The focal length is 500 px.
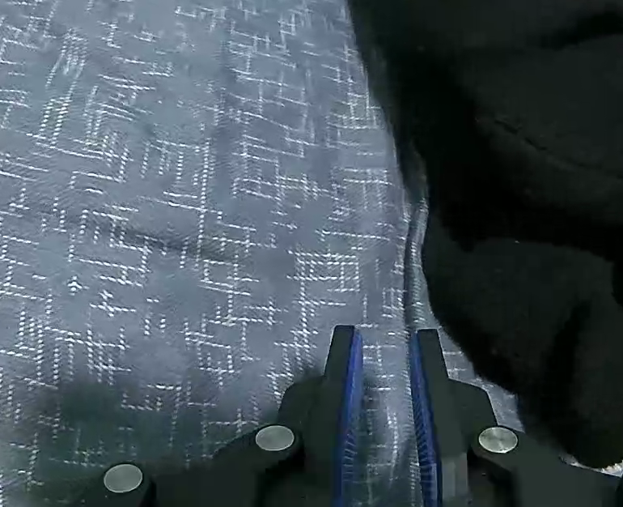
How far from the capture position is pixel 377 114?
21.0 cm

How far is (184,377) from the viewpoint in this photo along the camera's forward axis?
14.2 centimetres

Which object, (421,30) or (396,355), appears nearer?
(396,355)

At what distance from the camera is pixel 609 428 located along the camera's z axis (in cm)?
15.2

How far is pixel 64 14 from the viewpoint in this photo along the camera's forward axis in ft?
0.517

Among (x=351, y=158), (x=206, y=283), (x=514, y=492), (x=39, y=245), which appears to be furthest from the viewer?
(x=351, y=158)

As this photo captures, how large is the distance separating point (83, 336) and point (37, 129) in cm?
6.7

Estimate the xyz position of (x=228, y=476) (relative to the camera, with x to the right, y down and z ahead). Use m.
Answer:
(-0.014, 0.035, 0.073)

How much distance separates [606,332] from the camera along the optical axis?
156 mm

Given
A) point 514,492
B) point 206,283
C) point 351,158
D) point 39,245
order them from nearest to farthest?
point 514,492 → point 39,245 → point 206,283 → point 351,158

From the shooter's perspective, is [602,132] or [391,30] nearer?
[602,132]

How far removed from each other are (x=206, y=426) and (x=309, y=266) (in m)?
0.064

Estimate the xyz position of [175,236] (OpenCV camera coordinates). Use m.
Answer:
(-0.043, -0.005, 0.153)

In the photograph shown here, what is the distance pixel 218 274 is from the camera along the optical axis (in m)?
0.157

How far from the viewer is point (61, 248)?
0.446 feet

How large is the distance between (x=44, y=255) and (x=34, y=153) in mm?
33

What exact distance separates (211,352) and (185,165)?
6.1 centimetres

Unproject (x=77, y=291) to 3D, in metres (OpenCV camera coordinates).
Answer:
(-0.069, 0.012, 0.135)

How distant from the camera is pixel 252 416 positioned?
0.146 meters

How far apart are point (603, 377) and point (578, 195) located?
0.067 meters

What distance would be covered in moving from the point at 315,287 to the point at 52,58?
12.4 centimetres

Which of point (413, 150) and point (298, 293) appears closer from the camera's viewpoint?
point (298, 293)

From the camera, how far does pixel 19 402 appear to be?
0.117 m
